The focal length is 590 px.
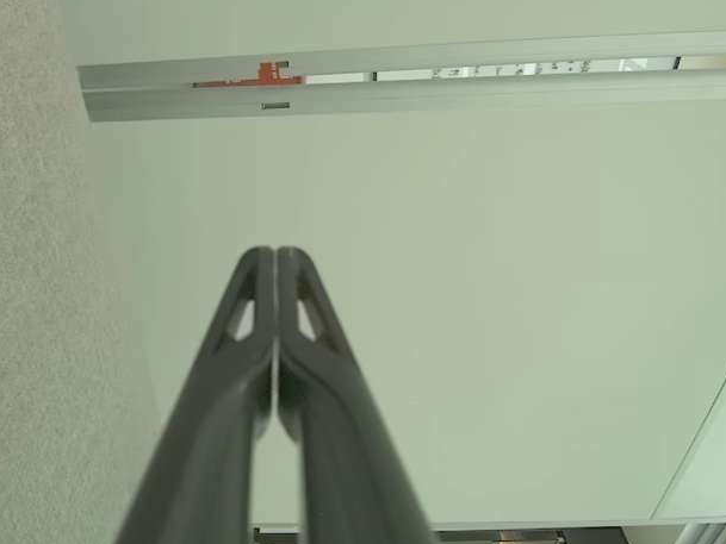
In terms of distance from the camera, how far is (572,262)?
0.911 m

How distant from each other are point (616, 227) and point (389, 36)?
0.430 metres

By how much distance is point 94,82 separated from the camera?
2.215 feet

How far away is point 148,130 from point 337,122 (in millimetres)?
248

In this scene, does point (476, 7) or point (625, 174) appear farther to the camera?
point (625, 174)

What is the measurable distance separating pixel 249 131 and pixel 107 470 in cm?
48.0

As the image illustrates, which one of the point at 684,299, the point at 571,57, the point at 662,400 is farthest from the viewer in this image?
the point at 662,400

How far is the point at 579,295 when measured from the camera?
94.8 cm

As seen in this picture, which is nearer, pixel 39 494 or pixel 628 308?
pixel 39 494

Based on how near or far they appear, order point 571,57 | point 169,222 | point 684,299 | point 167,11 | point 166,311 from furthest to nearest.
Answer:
1. point 684,299
2. point 166,311
3. point 169,222
4. point 571,57
5. point 167,11

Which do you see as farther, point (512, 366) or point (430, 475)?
point (430, 475)

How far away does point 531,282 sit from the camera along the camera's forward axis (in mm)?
926

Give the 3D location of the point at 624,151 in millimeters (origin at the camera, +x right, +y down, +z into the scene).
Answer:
(333, -158, 812)

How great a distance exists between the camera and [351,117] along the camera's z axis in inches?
29.19

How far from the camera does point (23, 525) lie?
26.5 centimetres

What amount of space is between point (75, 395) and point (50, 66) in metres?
0.195

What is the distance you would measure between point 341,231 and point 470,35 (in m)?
0.305

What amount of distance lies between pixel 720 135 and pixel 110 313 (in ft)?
2.564

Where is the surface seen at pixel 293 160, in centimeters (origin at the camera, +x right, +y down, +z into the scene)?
(-9.1, -15.0, 76.7)

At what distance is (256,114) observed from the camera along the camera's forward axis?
725mm

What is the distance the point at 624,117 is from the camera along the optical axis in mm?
782

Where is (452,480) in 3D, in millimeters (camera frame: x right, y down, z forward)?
(167, 404, 1204)

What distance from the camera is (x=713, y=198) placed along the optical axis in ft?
2.842
